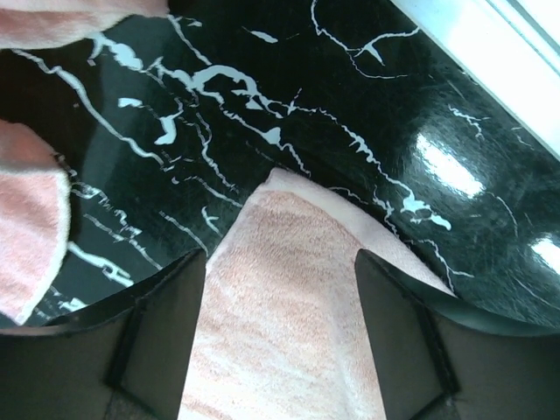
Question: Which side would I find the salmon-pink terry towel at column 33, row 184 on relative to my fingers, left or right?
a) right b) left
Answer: b

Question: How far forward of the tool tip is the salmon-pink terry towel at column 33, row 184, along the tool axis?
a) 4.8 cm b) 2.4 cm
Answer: a

